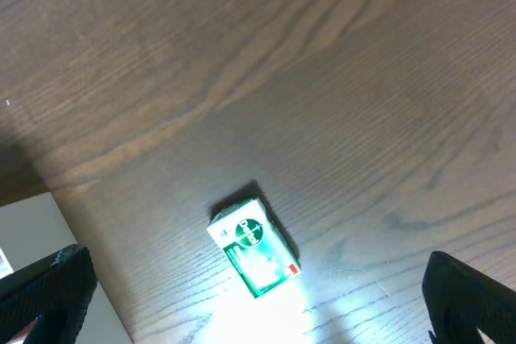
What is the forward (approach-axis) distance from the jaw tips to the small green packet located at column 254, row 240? 7.5 inches
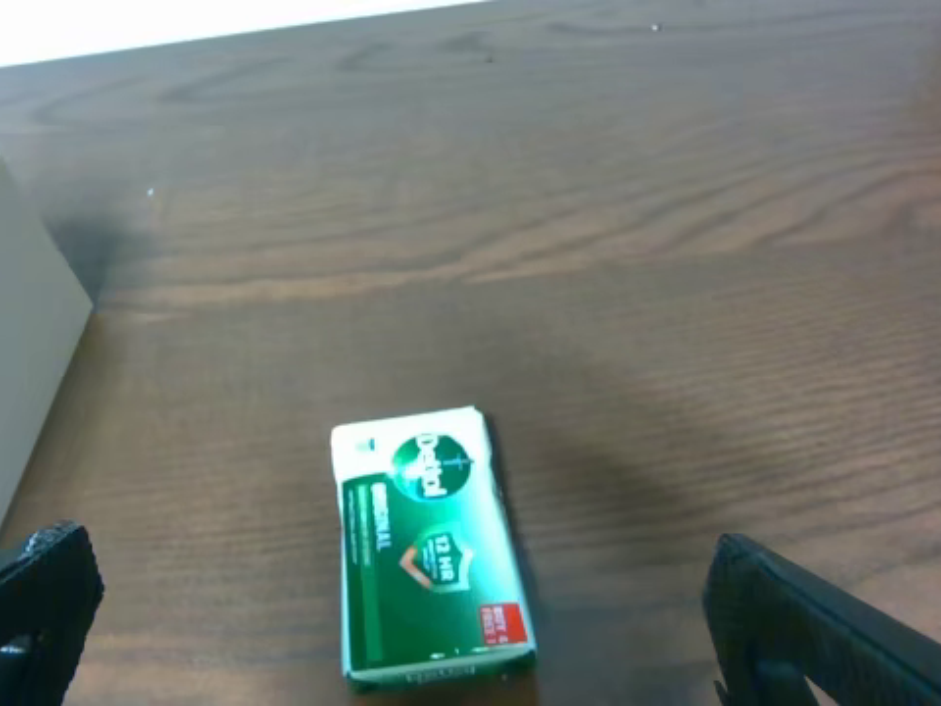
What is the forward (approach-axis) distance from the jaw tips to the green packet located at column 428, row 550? 3.2 inches
